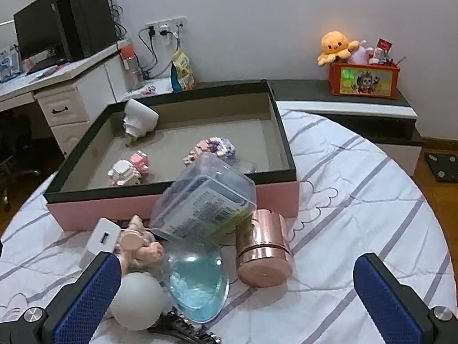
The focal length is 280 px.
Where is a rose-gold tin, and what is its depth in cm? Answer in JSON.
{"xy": [264, 247], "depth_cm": 20.9}
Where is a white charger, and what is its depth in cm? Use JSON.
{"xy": [103, 241], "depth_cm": 22.8}
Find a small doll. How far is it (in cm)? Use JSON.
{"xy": [141, 243], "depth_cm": 20.4}
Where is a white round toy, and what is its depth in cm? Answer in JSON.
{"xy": [137, 301], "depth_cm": 18.5}
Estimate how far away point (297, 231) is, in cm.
26.2
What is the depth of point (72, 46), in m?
1.12
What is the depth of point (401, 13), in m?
1.04
